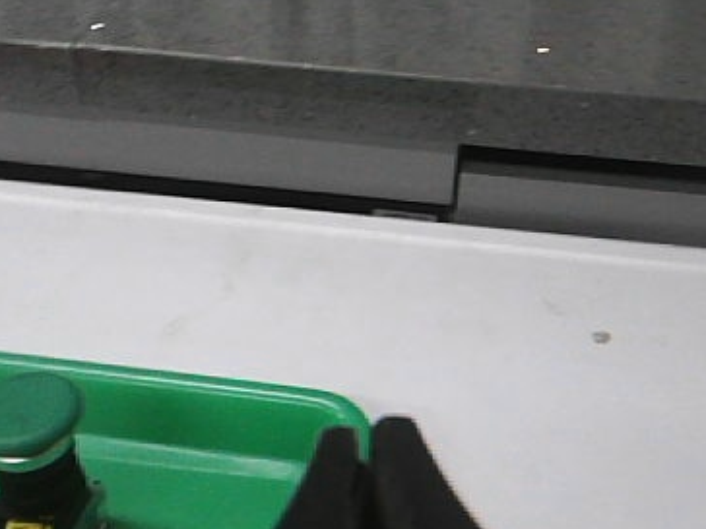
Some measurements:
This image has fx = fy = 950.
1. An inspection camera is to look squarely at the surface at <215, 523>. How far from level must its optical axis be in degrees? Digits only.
90
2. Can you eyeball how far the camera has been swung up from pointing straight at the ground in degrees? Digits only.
54
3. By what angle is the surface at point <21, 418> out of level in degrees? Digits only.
2
